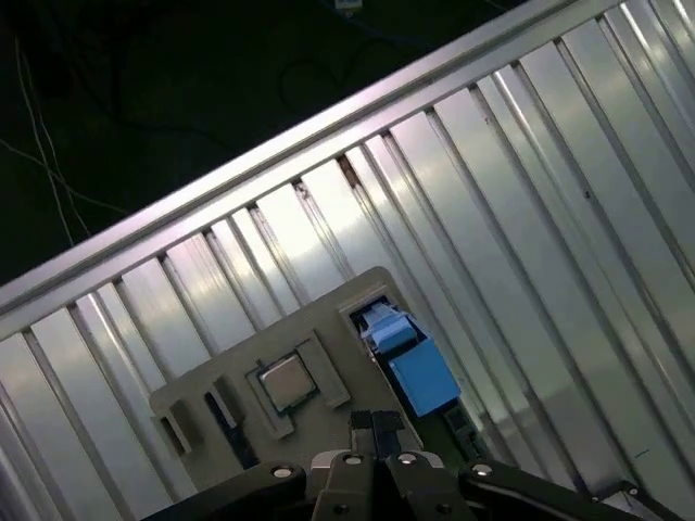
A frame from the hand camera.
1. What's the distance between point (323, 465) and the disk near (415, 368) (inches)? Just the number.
2.8
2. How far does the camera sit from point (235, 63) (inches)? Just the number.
45.7
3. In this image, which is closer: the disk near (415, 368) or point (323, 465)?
point (323, 465)
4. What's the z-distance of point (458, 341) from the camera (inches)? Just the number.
13.3
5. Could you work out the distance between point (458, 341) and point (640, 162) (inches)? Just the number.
8.2
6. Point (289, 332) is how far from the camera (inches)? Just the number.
12.8
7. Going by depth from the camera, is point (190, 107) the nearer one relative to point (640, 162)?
no
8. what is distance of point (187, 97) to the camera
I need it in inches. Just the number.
45.6
